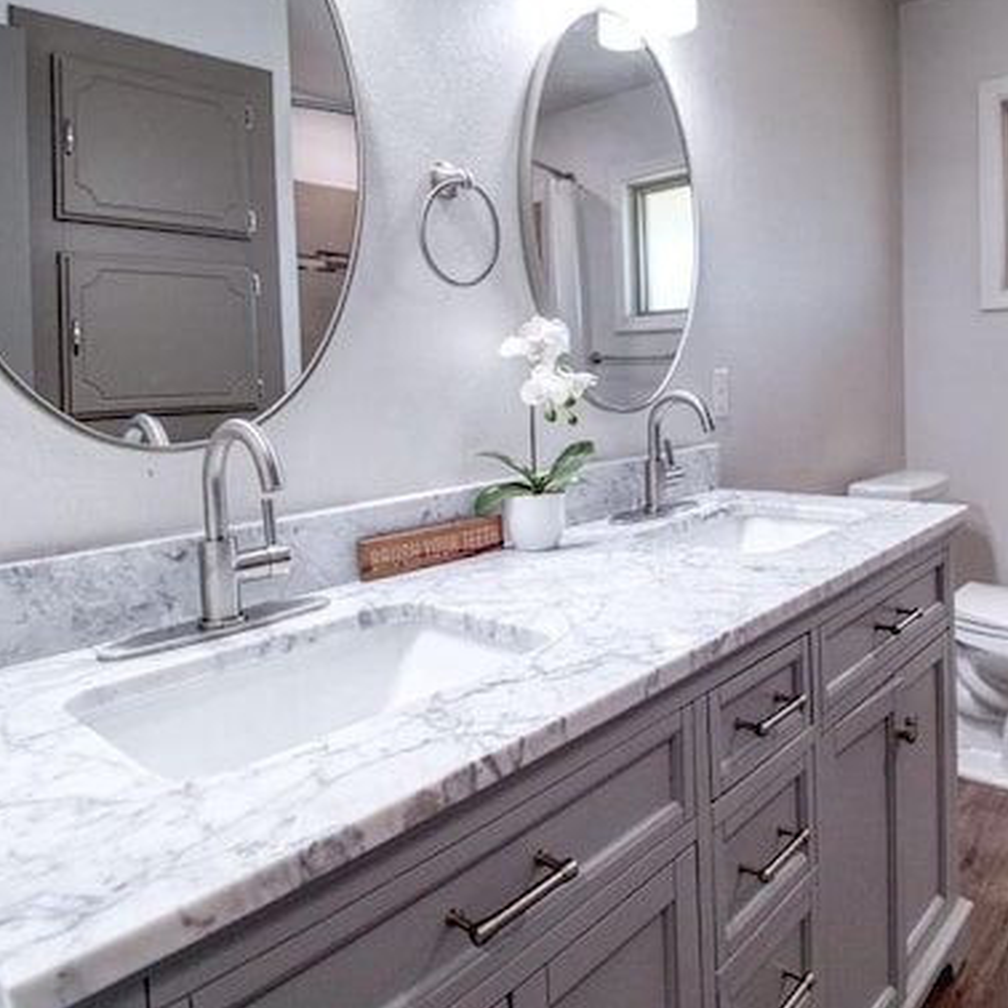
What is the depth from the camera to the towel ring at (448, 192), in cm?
136.2
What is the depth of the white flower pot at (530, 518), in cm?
133.6
